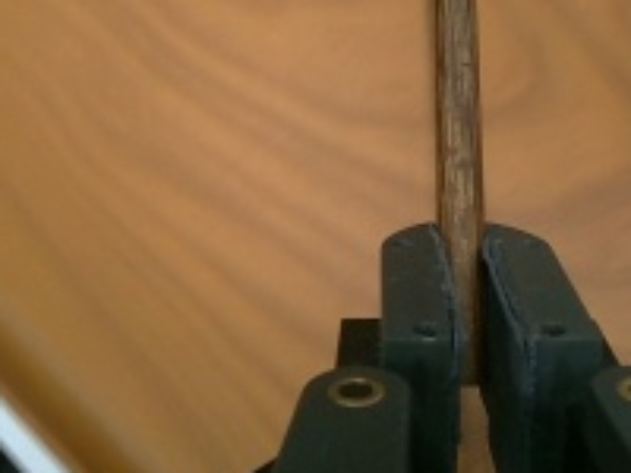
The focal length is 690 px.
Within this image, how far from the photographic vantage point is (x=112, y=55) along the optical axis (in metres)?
0.20

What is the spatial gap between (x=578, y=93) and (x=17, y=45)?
155 mm

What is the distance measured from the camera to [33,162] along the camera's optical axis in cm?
19.2

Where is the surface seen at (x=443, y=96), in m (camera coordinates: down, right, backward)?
(-0.035, 0.033, -0.170)

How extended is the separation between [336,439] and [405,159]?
4.51 inches

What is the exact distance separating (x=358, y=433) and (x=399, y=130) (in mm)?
118

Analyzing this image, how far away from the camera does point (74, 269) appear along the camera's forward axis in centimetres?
18.1

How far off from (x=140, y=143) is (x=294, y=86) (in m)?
0.04

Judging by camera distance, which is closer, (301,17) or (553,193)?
(553,193)

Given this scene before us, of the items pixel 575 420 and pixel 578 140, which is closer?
pixel 575 420

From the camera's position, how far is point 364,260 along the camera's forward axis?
166 mm

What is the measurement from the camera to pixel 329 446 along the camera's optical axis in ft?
0.21

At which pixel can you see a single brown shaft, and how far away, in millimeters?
[455,52], 172 millimeters

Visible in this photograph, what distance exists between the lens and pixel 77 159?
190mm

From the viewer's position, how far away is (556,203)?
0.523 ft

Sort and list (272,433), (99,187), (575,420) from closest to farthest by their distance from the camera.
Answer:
(575,420) < (272,433) < (99,187)

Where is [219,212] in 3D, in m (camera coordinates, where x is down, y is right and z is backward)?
(-0.006, -0.023, -0.177)

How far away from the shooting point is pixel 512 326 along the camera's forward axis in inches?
3.23
